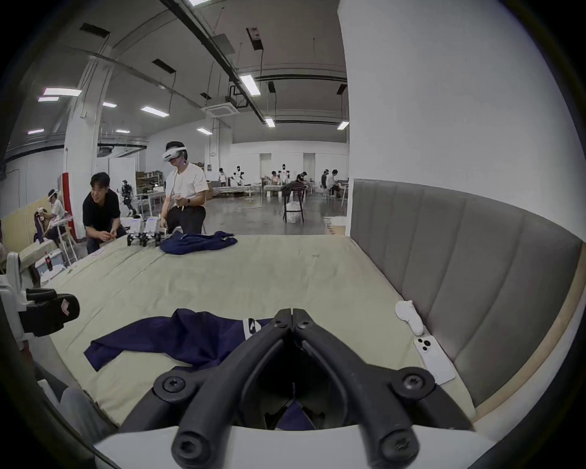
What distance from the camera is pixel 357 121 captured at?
1094 millimetres

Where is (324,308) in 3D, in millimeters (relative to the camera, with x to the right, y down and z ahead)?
(95, 223, 491)

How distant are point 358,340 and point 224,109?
6.339m

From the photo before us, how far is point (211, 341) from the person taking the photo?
0.312 metres

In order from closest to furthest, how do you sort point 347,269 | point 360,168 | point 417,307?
point 417,307, point 347,269, point 360,168

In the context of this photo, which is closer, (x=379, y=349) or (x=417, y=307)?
(x=379, y=349)

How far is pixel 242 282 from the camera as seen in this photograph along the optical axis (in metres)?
0.614

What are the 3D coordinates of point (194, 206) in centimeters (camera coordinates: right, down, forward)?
(-91.4, -26.0, 142.9)

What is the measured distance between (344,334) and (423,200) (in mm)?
439

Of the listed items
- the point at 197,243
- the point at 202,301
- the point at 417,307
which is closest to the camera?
the point at 417,307

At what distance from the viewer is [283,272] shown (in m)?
0.691

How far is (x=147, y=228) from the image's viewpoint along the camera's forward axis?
2.953 feet

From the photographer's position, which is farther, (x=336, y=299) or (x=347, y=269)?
(x=347, y=269)

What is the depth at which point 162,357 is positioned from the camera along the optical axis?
271 millimetres

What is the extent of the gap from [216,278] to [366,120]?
1.275 meters

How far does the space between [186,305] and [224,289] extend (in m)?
0.148

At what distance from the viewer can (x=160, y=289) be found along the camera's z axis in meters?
0.514

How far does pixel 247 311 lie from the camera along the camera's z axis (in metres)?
0.471

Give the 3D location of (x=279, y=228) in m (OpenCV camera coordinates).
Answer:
(-0.247, -0.122, 3.123)

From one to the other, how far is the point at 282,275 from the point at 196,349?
1.403ft

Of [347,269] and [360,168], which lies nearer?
[347,269]

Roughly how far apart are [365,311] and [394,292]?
0.557ft

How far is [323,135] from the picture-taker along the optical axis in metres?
7.002
